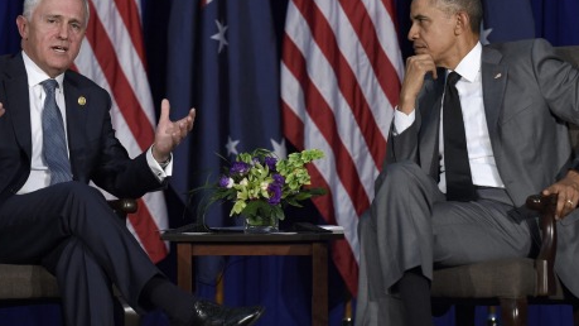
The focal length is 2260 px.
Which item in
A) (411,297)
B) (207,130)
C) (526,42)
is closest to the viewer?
(411,297)

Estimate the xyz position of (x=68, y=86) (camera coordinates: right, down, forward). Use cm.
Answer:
(-77, -26, 784)

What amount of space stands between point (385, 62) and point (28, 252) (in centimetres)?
361

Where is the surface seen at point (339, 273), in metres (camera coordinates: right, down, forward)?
(0.23, 0.50, 10.31)

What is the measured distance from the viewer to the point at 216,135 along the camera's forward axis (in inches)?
402

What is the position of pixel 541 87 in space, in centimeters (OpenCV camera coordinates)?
(83, -25, 744)

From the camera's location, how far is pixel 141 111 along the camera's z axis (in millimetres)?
10157

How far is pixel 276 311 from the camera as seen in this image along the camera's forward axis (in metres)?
10.8

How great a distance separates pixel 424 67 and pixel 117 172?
111 cm

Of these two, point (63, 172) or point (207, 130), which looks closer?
point (63, 172)

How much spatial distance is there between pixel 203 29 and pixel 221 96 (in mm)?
357

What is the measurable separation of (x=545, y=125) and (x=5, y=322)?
3.97 meters

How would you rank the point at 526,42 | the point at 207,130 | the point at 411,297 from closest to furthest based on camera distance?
the point at 411,297, the point at 526,42, the point at 207,130

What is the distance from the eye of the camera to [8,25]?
10.7 meters

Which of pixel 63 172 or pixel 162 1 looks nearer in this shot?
pixel 63 172

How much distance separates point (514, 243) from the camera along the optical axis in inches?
278

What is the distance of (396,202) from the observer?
22.0ft

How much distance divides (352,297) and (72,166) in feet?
10.1

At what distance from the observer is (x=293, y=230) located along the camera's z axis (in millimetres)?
8550

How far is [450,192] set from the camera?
759cm

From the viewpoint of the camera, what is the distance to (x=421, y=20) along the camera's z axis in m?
7.81

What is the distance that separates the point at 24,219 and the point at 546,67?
184 cm

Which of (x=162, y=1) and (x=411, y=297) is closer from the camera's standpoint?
(x=411, y=297)
